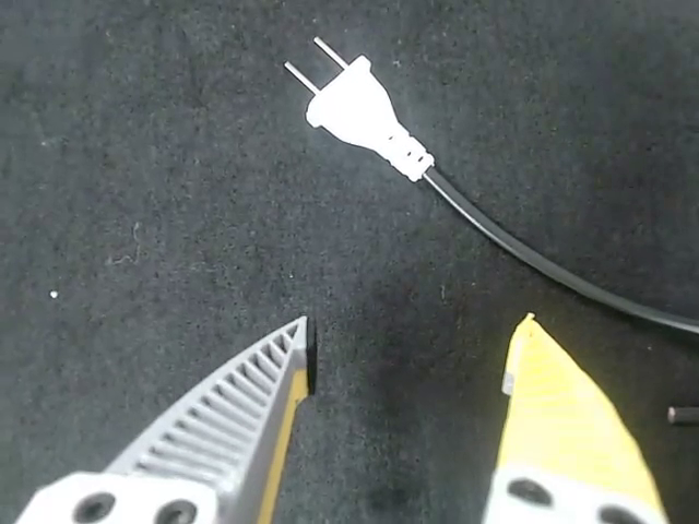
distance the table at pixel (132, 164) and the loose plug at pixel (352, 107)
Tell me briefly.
About 7.4 cm, straight-line.
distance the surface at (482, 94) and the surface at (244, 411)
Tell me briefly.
About 11.5 cm, straight-line.
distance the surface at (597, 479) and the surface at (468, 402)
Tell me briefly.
About 6.9 cm, straight-line.
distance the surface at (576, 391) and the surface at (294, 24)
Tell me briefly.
About 13.5 cm, straight-line.
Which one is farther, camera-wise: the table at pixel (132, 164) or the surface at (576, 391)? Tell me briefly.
Probably the table at pixel (132, 164).
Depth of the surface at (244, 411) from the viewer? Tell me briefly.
Roughly 9.3 cm.
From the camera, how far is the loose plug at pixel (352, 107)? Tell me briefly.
That's 15.6 cm.
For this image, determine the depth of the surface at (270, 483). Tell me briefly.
The depth is 9.2 cm.
